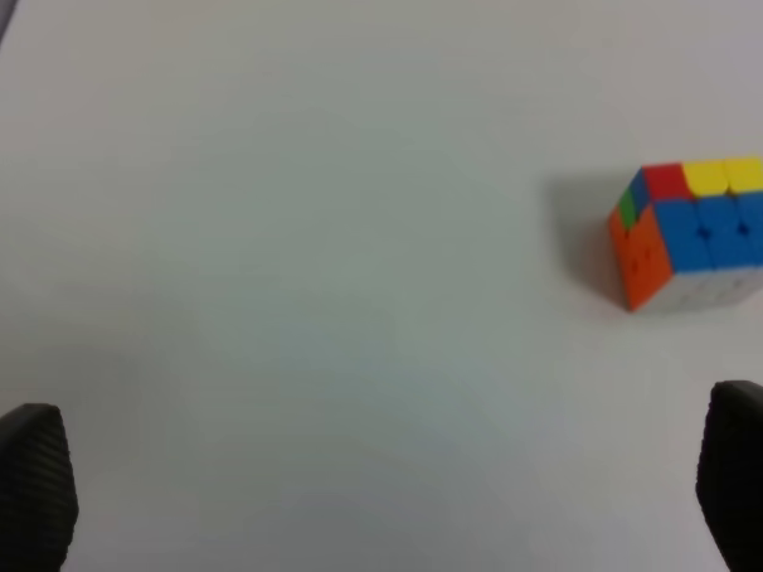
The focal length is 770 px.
Q1. What's the spacing between the jaw tips and the cube at (685, 222), in cm? Just the number.
A1. 26.5

